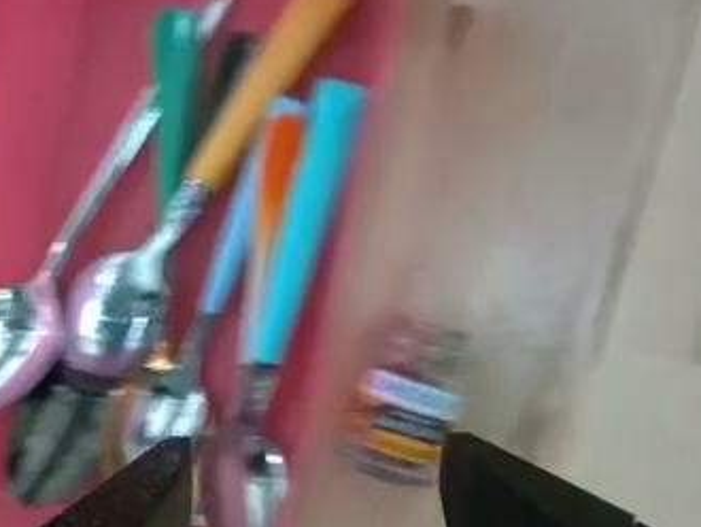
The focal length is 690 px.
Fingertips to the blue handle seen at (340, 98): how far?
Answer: The gap is 18 centimetres.
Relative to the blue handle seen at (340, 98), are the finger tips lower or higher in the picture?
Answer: In the picture, the finger tips appear lower than the blue handle seen at (340, 98).
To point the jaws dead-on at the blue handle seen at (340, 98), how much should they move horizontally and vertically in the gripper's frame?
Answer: Go 2 centimetres to the right and 5 centimetres up.
